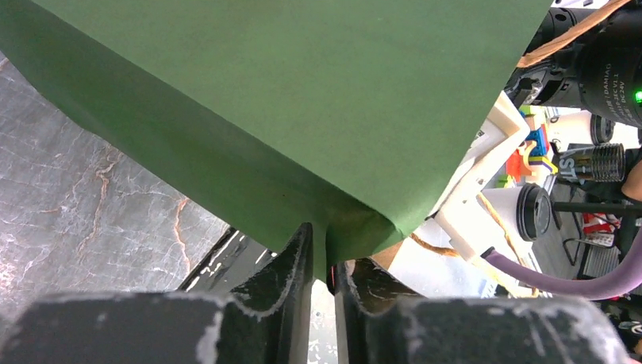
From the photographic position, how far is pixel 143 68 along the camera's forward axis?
119mm

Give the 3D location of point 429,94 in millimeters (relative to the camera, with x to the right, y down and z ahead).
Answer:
(39, -31, 122)

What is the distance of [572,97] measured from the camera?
0.192 meters

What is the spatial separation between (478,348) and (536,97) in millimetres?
216

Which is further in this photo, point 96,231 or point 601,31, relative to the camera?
point 96,231

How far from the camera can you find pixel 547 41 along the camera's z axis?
0.184m

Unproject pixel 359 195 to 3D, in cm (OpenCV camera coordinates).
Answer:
(1.2, 0.4, 10.5)

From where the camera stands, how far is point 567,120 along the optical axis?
780 mm

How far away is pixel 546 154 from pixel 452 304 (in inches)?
34.67

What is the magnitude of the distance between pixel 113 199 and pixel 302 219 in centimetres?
20.5

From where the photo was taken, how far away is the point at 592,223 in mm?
3564

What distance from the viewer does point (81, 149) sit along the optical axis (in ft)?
0.855

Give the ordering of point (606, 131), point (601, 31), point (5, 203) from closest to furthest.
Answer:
point (601, 31)
point (5, 203)
point (606, 131)

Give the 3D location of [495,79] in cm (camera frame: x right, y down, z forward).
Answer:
(6.4, -3.7, 12.5)

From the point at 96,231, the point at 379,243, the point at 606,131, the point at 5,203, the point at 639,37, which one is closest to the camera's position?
the point at 379,243

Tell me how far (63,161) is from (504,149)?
0.956ft

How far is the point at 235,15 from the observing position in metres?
0.127

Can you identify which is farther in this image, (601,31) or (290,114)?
(601,31)

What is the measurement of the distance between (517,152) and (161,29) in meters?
0.760

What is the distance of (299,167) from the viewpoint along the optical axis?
11.0 cm

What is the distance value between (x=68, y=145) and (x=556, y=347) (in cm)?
31.1

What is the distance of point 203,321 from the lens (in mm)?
32

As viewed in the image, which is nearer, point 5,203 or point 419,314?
point 419,314
